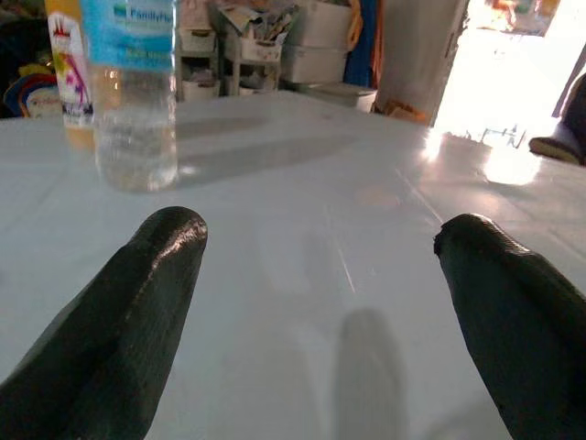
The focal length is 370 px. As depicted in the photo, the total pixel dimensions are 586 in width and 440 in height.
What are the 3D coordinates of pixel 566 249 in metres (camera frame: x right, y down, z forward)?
(0.219, 0.028, 0.298)

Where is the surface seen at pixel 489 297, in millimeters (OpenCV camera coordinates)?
(42, 17, 78)

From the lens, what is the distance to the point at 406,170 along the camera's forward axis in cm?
43.6

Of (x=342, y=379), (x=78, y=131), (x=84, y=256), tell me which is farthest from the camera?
(x=78, y=131)

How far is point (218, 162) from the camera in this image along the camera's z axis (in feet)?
1.223

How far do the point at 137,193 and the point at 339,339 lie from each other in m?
0.201

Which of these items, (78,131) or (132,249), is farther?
(78,131)

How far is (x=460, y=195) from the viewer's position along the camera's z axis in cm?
37.8

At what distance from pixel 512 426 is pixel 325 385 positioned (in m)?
0.088

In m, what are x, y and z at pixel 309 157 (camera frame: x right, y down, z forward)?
(0.020, -0.068, 0.434)

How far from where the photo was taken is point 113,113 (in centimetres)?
26.9

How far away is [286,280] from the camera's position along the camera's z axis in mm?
209

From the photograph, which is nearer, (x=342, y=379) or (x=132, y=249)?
(x=132, y=249)

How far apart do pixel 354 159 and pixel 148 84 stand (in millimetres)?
256

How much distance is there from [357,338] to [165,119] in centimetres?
21.7

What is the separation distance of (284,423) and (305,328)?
4.9cm

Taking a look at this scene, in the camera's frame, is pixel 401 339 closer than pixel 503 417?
No

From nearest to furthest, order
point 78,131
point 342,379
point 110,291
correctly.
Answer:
point 110,291, point 342,379, point 78,131

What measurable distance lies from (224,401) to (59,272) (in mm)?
119

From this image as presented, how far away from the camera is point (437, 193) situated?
37.8 centimetres

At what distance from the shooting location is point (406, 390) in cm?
15.1

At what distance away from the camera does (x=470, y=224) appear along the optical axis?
0.096 metres

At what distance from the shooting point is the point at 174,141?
1.013ft
